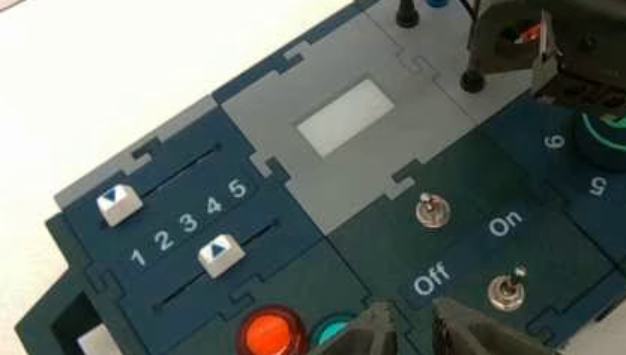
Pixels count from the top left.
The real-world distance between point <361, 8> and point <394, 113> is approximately 75 millimeters.
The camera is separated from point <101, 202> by 343 millimeters.
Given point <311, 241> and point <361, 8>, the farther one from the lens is point <361, 8>.
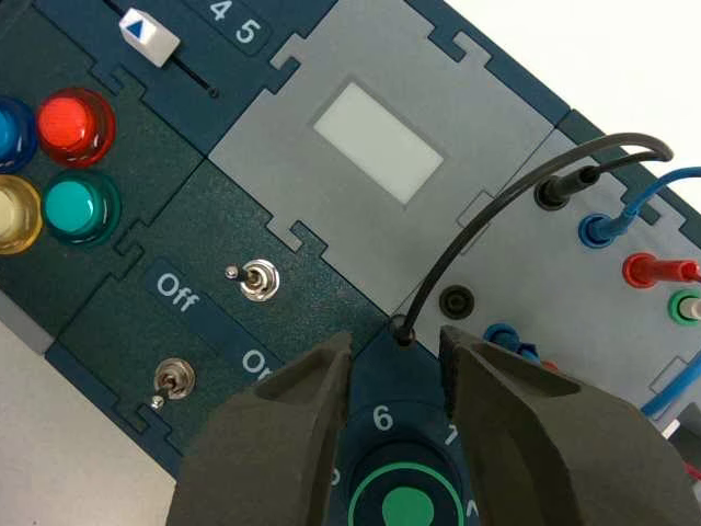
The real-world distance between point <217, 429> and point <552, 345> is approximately 145 millimeters.
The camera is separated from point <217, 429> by 77 millimeters.
